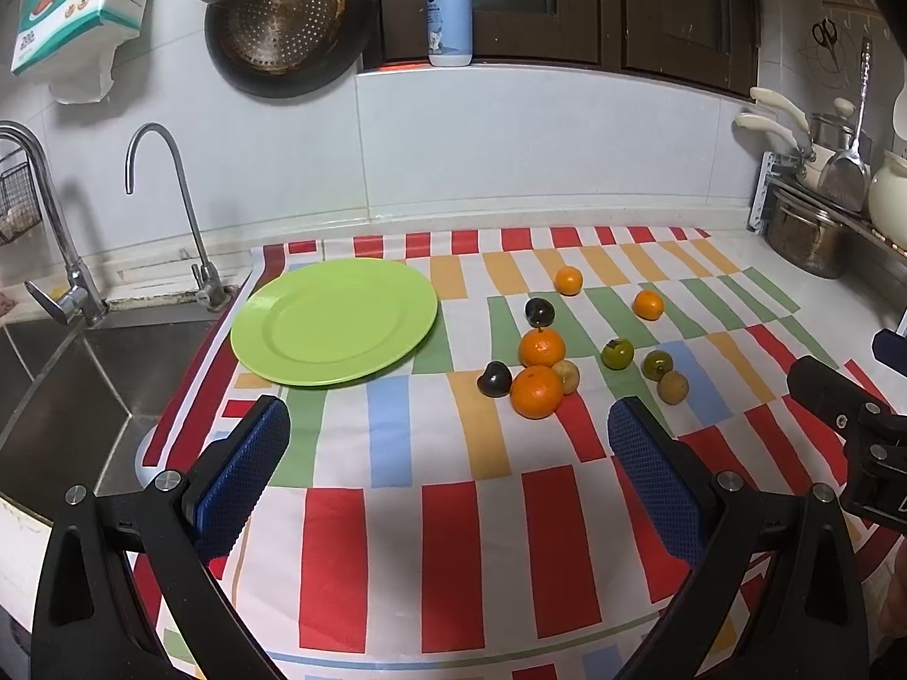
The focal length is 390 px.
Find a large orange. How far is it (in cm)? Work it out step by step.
Pixel: (535, 394)
Edges: (521, 414), (551, 370)
Apparent span = √((551 - 521)² + (414 - 370)²) = 53 px
Real span ≈ 4.0 cm
Distance from the camera = focal length · real span / apparent span = 390 · 4.0 / 53 = 29.4 cm
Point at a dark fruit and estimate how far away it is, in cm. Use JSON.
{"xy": [496, 379], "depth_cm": 29.5}
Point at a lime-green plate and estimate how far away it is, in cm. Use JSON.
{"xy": [328, 322], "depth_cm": 38.8}
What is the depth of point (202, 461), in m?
0.07
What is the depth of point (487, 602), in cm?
16.3
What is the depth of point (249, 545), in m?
0.19
